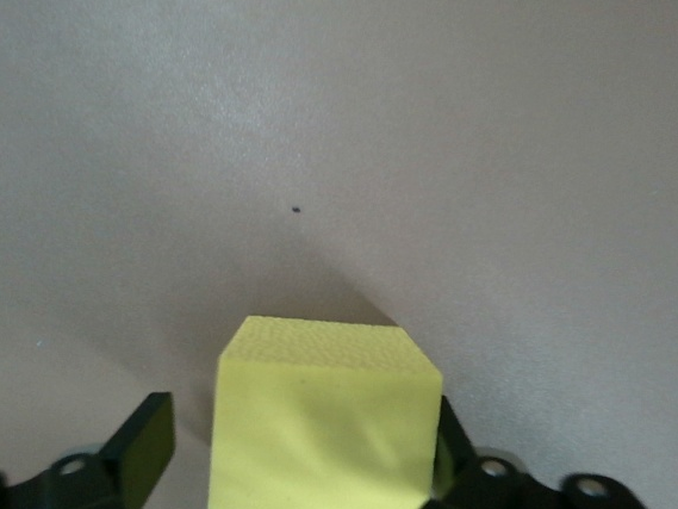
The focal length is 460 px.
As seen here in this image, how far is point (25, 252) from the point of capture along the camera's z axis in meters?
0.174

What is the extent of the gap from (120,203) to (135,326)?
0.158 feet

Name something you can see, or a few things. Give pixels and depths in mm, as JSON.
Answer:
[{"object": "yellow block", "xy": [323, 420], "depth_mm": 125}]

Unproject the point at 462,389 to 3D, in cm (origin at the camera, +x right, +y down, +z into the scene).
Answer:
(5.0, 5.4, 18.8)

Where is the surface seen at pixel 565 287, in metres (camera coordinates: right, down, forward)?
(0.091, 0.013, 0.188)

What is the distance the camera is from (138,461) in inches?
4.91

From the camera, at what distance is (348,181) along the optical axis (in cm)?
18.0

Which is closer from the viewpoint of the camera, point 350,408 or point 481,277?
point 350,408

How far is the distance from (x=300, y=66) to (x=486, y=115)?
0.246ft

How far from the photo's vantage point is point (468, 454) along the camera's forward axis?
117 millimetres

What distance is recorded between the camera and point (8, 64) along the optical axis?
170mm

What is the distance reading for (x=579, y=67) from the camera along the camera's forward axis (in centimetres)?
18.3

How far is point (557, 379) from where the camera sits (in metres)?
0.190

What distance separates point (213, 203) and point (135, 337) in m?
0.061

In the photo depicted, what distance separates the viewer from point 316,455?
125 millimetres

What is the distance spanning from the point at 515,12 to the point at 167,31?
0.441 ft

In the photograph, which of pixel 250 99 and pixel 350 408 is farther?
pixel 250 99

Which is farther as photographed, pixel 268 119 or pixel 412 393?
pixel 268 119
